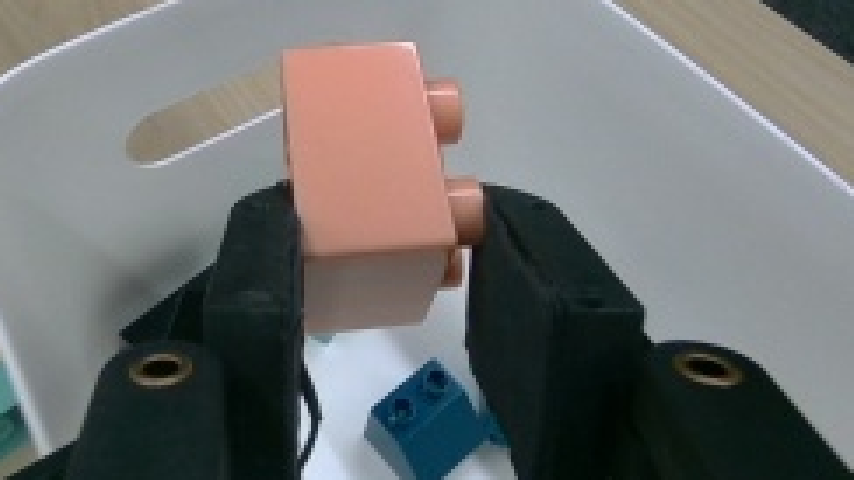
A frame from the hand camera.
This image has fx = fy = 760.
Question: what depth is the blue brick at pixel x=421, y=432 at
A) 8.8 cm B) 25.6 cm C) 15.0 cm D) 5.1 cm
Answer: B) 25.6 cm

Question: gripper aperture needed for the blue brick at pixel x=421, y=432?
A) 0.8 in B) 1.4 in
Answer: B) 1.4 in

